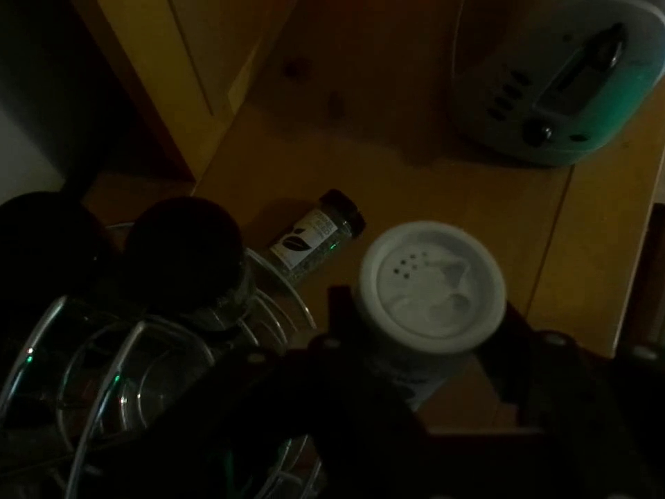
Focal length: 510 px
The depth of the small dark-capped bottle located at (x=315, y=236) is 40.0cm.
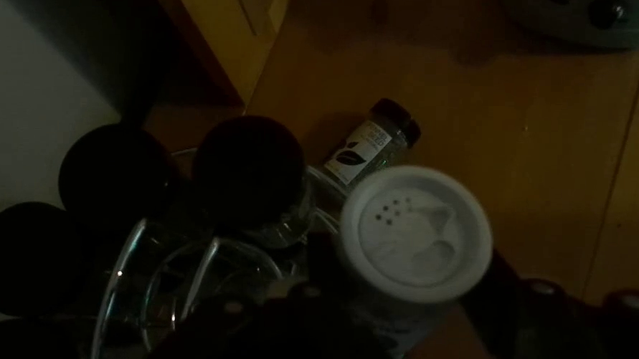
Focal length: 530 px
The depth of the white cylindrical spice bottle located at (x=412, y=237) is 14.4cm.
